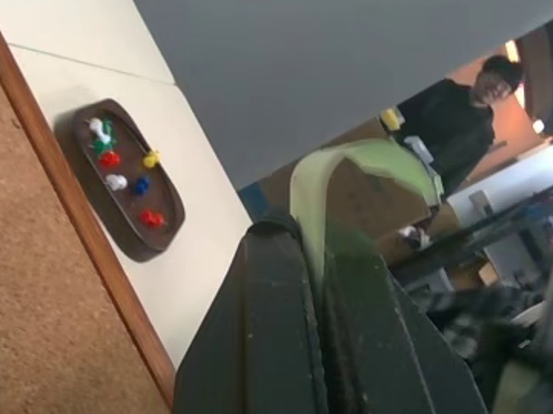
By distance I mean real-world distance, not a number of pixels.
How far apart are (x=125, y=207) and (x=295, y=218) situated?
23.2cm

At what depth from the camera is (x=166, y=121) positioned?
1.605ft

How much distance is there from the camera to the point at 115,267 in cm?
26.0

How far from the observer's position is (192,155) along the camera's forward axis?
20.06 inches

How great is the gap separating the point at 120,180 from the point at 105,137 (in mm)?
27

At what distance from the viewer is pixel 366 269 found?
7.8cm

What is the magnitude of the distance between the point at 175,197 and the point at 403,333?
31.9 cm

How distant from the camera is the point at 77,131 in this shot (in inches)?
11.75

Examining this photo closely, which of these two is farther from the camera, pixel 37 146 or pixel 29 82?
pixel 29 82

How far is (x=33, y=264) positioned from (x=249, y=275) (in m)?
0.160

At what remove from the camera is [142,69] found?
0.495 meters

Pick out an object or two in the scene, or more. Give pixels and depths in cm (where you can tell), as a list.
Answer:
- person (455,124)
- curled pale green note (311,197): 9.2 cm
- dark brown tray (158,247): 32.6 cm

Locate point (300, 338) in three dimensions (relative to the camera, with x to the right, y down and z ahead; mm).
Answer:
(3, 14, 67)

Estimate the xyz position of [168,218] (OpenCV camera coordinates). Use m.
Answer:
(-0.065, 0.007, 0.358)

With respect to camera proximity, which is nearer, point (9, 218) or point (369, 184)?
point (369, 184)

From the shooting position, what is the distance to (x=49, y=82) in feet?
1.072

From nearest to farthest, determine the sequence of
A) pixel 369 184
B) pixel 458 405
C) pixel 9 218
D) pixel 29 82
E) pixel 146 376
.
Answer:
1. pixel 458 405
2. pixel 369 184
3. pixel 9 218
4. pixel 146 376
5. pixel 29 82

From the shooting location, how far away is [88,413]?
20.0 centimetres
